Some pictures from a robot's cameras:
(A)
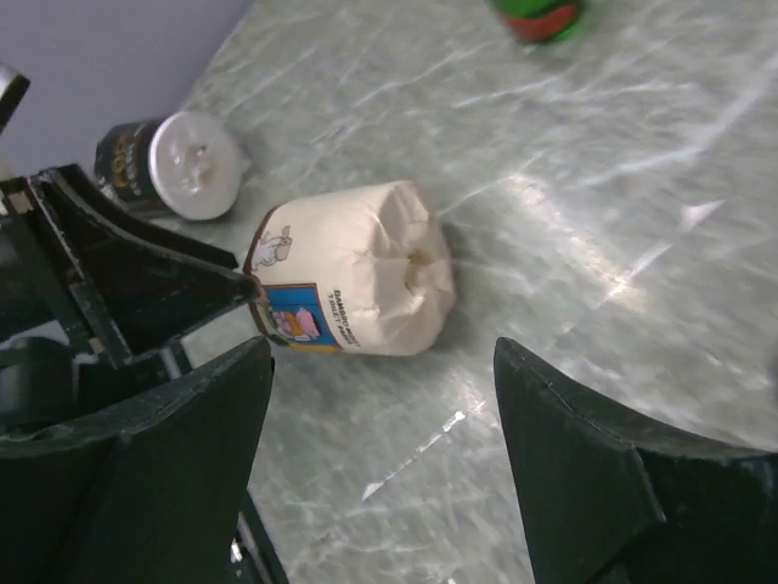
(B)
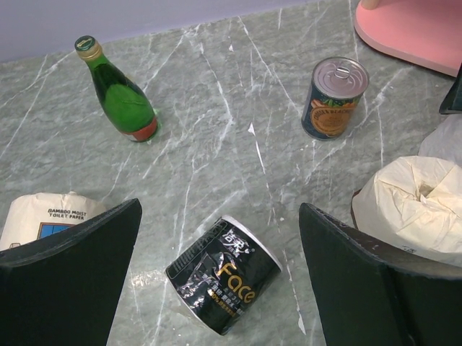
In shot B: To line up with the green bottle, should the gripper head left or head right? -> left
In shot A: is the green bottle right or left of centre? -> right
